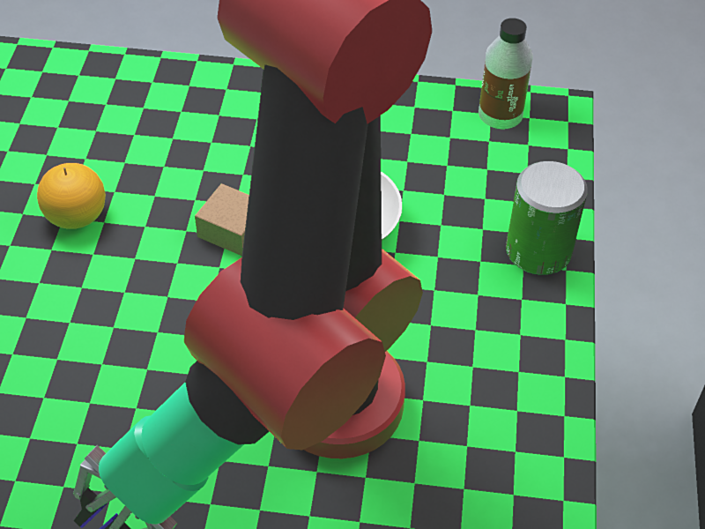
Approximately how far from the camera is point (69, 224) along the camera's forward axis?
4.274 feet

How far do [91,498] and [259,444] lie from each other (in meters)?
0.229

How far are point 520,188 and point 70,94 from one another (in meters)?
0.594

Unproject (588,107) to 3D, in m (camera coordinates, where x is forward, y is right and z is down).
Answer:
(1.473, 0.294, -0.196)

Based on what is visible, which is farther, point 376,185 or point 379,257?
point 379,257

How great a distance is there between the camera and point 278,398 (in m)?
0.796

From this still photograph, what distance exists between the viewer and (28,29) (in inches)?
104.62

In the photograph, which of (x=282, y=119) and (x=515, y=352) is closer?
(x=282, y=119)

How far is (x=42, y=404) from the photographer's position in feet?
3.896

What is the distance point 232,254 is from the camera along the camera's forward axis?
131.4cm

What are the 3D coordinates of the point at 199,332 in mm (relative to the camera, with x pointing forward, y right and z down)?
(834, -108, 48)

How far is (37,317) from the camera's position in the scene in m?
1.256

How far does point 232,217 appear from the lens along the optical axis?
4.264ft

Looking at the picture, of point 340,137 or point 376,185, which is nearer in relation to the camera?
point 340,137

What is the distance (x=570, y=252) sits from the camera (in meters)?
1.289

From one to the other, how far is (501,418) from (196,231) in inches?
15.76

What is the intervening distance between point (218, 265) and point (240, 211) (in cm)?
6.5
